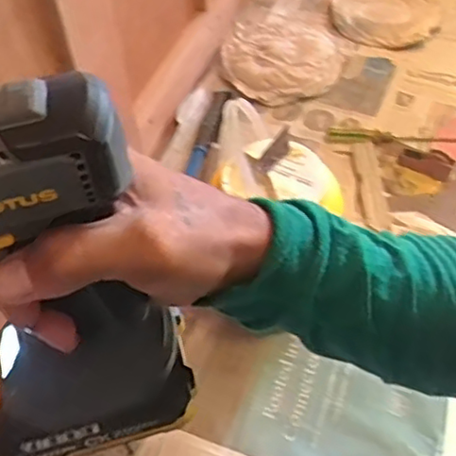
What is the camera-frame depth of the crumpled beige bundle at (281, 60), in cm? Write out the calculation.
Edges: (219, 57), (344, 58)
Actual span parallel to the image plane ≈ 22.3 cm
Span in pixels = √((344 - 219)² + (58 - 57)²) = 125 px
Focal length ≈ 630 px
Depth = focal length · actual span / span in pixels = 630 · 22.3 / 125 = 112.4 cm
